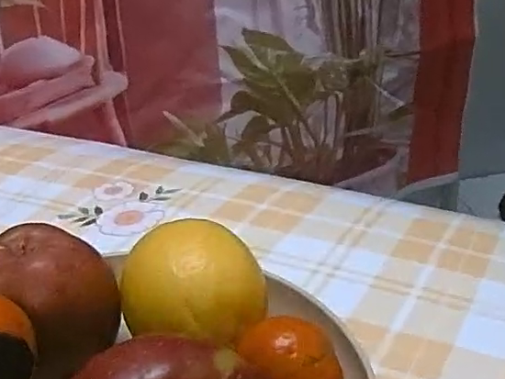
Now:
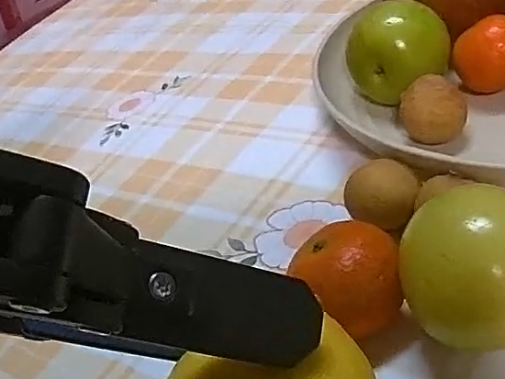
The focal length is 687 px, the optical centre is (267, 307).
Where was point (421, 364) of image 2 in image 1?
out of view
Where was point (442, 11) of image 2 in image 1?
hidden
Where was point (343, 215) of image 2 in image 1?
out of view
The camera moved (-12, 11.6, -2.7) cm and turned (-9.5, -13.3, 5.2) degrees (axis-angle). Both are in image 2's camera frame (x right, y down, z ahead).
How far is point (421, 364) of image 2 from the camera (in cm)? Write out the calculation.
Same point in image 1: out of view, so can't triangulate
Depth by eye ≈ 20.2 cm
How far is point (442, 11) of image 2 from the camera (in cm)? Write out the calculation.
Same point in image 1: hidden, so can't triangulate
Depth by eye ≈ 28.3 cm
